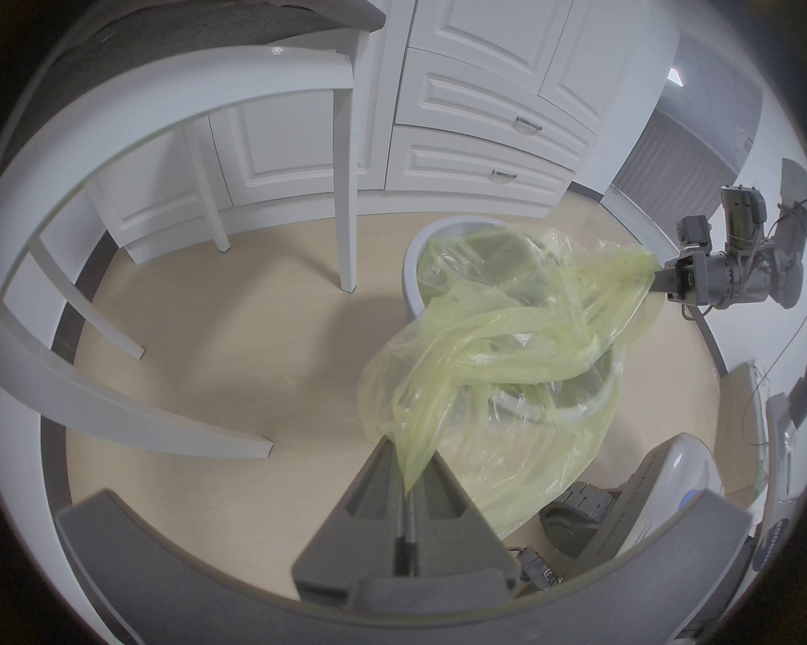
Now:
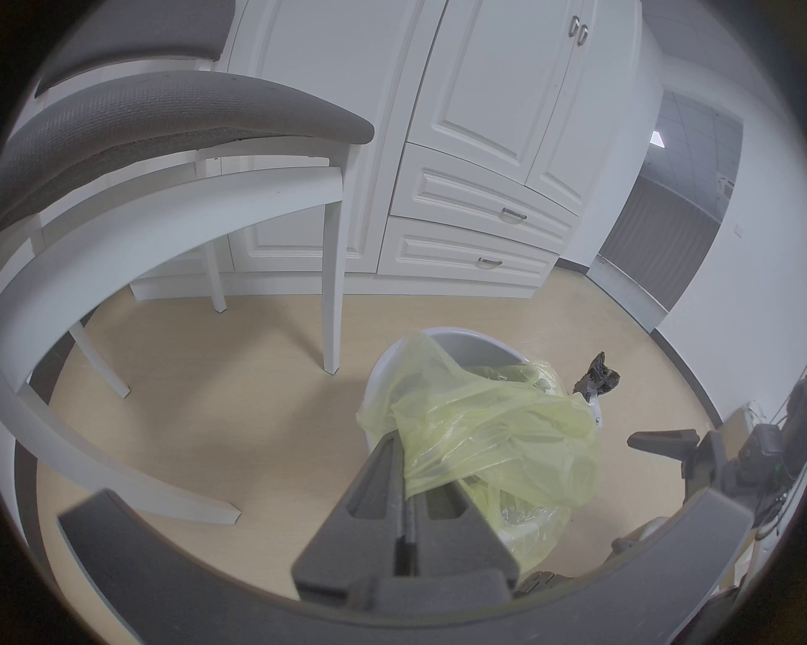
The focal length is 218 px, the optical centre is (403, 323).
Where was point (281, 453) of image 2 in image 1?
[308, 375]
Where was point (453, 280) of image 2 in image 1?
[465, 195]
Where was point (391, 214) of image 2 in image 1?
[396, 123]
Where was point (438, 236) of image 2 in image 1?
[448, 145]
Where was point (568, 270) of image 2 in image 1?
[583, 195]
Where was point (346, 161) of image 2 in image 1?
[355, 49]
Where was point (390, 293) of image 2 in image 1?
[400, 211]
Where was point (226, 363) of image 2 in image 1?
[239, 298]
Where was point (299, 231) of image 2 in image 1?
[298, 151]
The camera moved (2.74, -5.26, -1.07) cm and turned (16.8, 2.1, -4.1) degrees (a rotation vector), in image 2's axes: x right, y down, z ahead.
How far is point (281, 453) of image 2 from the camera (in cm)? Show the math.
Match in image 1: (308, 375)
Lens distortion: too large to triangulate
Depth ≈ 30.4 cm
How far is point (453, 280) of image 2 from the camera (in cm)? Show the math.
Match in image 1: (465, 195)
Lens distortion: too large to triangulate
Depth ≈ 75.7 cm
